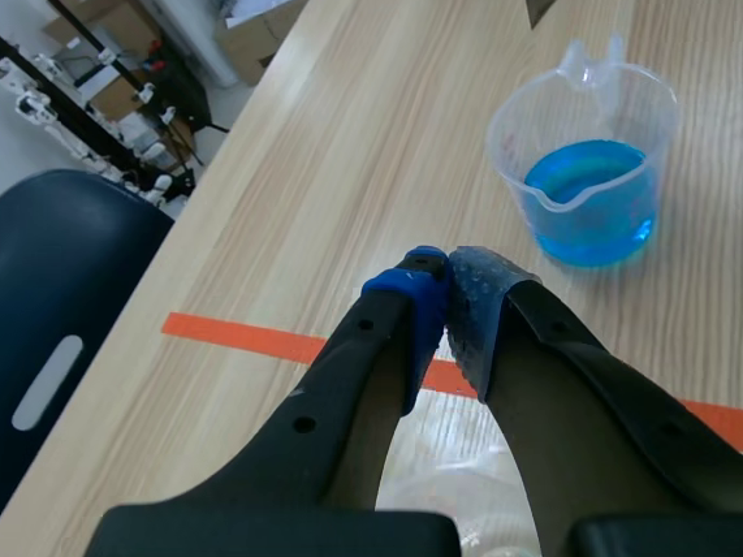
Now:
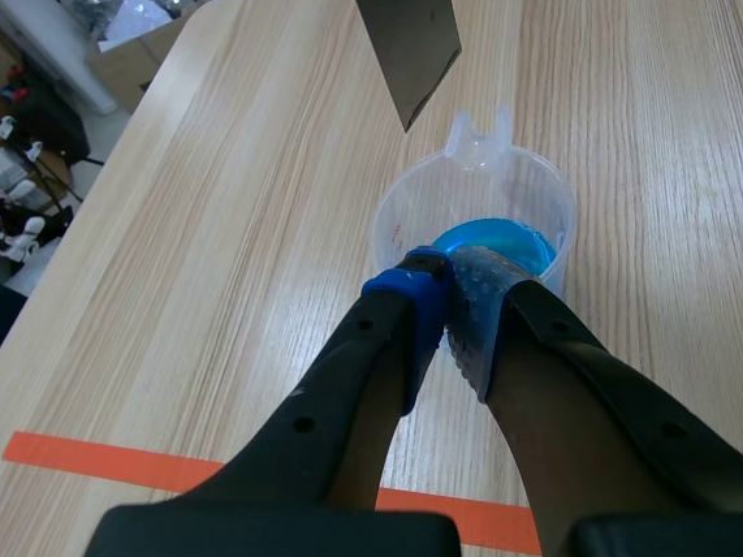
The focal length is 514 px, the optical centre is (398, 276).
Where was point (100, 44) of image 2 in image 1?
[228, 21]
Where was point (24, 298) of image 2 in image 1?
[172, 221]
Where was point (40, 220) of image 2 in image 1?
[168, 178]
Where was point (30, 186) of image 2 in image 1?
[161, 149]
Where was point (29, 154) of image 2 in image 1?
[163, 117]
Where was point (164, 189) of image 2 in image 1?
[296, 125]
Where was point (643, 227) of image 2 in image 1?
out of view
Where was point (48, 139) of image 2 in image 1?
[179, 106]
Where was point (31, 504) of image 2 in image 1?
[185, 364]
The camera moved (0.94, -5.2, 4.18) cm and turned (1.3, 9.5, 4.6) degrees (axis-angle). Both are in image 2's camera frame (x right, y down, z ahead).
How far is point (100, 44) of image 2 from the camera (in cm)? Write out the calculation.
In image 1: (228, 21)
Lens distortion: small
Without the rotation = (228, 21) rotated by (-1.3, -9.5, -4.6) degrees = (108, 35)
Disparity in y = 35 − 44 = -9 px, too small to triangulate
Depth by eye ≈ 191.2 cm
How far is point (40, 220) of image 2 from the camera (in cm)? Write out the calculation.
In image 1: (168, 178)
Lens distortion: small
Without the rotation = (168, 178) rotated by (-1.3, -9.5, -4.6) degrees = (50, 205)
Disparity in y = 205 − 220 = -15 px
Pixels from centre = 205 − 276 = -71 px
Depth = (focal length × move down − pixels from centre × move ahead) / disparity = (514 × (-5.2) − (-71) × 4.18) / (-15) = (-2672.8 − (-296.78)) / (-15) = -2376.02 / (-15) = 158.4 cm
